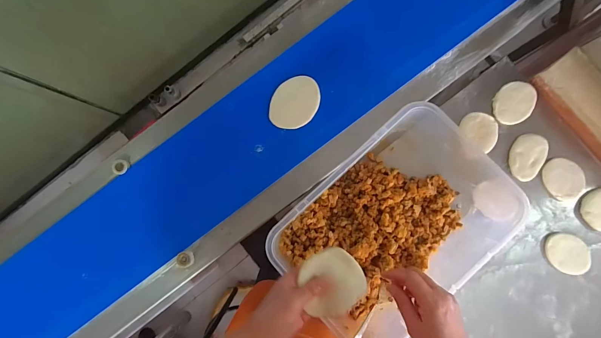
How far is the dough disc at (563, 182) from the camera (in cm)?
58.6
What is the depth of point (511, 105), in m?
0.594
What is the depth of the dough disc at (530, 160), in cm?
59.6
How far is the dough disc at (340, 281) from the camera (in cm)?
40.6
